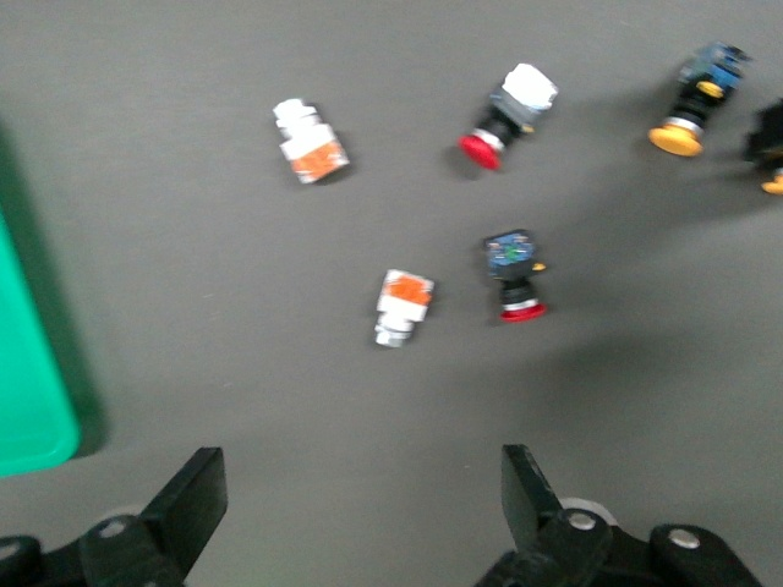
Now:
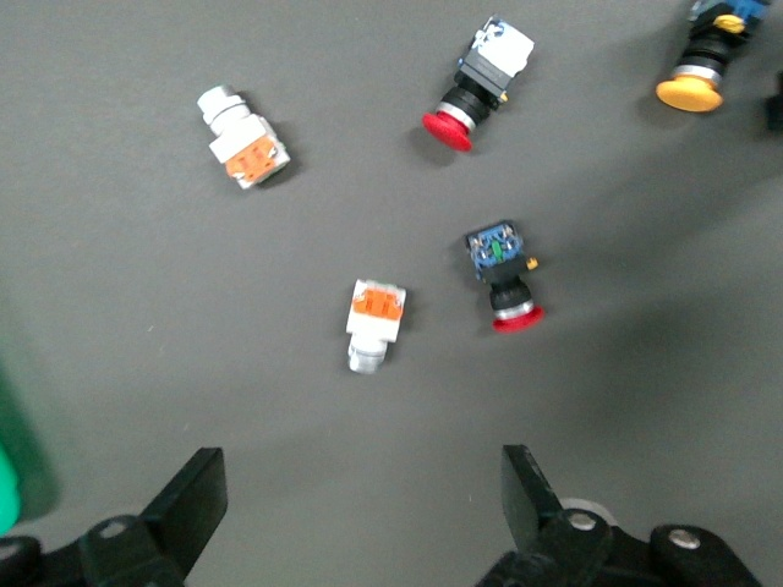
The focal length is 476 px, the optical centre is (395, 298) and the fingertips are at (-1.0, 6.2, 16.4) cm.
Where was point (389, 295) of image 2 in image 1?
[419, 283]
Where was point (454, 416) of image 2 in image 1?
[461, 392]
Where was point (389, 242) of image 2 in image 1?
[421, 239]
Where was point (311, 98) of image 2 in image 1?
[369, 114]
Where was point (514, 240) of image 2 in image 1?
[526, 246]
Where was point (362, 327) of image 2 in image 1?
[394, 307]
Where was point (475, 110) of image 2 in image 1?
[504, 137]
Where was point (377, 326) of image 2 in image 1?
[406, 308]
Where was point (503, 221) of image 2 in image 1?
[517, 230]
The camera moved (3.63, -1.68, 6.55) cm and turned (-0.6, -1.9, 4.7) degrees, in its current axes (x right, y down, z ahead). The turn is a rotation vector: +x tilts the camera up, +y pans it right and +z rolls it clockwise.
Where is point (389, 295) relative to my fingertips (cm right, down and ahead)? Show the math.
Match in image 1: (419, 283)
Lens distortion: small
With the camera's turn undone = (419, 283) rotated by (0.6, 1.9, -4.7) degrees = (433, 275)
Shift in x = 433 − 389 = 44 px
Pixels from centre = 433 − 395 = 38 px
Depth = (focal length × move right − pixels from centre × move ahead) ÷ shift = (476 × 3.63 − 38 × 6.55) ÷ 44 = (1727.88 − 248.9) ÷ 44 = 1478.98 ÷ 44 = 33.6 cm
Right of the camera = (x − centre x) × depth ÷ focal length = (389 − 395) × 33.6 ÷ 476 = -0.4 cm
Down from the camera = (y − centre y) × depth ÷ focal length = (295 − 298) × 33.6 ÷ 476 = -0.2 cm
From the fingertips = (right, down, depth) − fingertips = (-0.4, -0.2, 33.6) − (-1.0, 6.2, 16.4) = (0.6, -6.4, 17.2) cm
If I closed now, would that point be between the fingertips? no
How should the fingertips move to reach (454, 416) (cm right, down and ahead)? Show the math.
Match in image 1: (461, 392)
Lens distortion: small
With the camera's turn undone = (461, 392) rotated by (0.6, 1.9, -4.7) degrees = (484, 381)
Shift in y = 381 − 416 = -35 px
Pixels from centre = 381 − 298 = 83 px
Depth = (focal length × move down − pixels from centre × move ahead) ÷ shift = (476 × (-1.68) − 83 × 6.55) ÷ (-35) = (-799.68 − 543.65) ÷ (-35) = -1343.33 ÷ (-35) = 38.4 cm
Right of the camera = (x − centre x) × depth ÷ focal length = (454 − 395) × 38.4 ÷ 476 = 4.8 cm
Down from the camera = (y − centre y) × depth ÷ focal length = (416 − 298) × 38.4 ÷ 476 = 9.5 cm
From the fingertips = (right, down, depth) − fingertips = (4.8, 9.5, 38.4) − (-1.0, 6.2, 16.4) = (5.8, 3.3, 22.0) cm
If I closed now, would that point be between the fingertips? no
